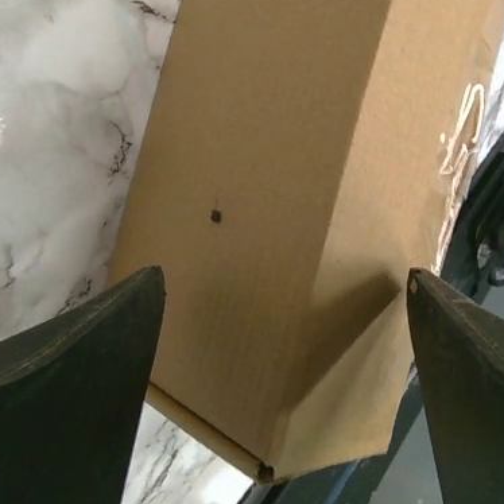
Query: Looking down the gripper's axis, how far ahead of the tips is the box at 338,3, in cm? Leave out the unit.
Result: 5.2
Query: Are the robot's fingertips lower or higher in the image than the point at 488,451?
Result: higher
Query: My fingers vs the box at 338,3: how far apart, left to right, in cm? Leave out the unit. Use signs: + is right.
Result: 1.5
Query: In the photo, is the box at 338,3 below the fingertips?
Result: no
